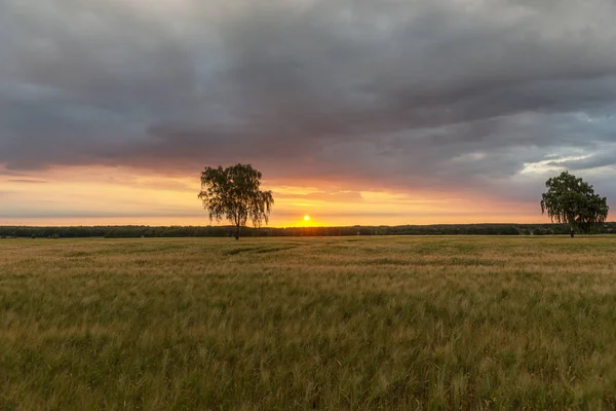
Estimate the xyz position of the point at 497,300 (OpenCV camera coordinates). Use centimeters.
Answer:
(486, 244, 860)

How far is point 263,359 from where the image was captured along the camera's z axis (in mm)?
4477

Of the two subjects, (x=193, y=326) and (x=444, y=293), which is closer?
(x=193, y=326)

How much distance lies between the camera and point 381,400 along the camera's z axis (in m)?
3.51

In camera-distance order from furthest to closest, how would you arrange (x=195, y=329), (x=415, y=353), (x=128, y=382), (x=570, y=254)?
(x=570, y=254) > (x=195, y=329) > (x=415, y=353) > (x=128, y=382)

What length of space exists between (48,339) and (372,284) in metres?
8.41

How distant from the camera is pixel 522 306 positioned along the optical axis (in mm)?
7734

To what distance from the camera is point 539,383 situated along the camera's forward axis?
377cm

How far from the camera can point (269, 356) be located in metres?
4.71

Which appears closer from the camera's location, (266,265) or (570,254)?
(266,265)

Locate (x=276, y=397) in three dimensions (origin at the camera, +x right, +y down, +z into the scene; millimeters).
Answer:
(-332, 2029, 3553)

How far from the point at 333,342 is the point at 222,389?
1.97 meters

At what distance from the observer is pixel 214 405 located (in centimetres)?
352

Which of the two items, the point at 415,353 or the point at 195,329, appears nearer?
the point at 415,353

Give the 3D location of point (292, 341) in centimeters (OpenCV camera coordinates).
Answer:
(-25, 210, 518)

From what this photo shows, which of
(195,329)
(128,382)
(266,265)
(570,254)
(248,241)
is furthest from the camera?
(248,241)

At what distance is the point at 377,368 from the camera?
4293 mm

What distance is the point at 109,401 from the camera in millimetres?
3504

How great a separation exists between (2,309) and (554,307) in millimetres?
12815

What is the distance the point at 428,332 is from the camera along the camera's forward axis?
5777mm

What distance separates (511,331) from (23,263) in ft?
86.7

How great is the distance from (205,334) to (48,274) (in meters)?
11.9

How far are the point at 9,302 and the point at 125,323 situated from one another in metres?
4.66
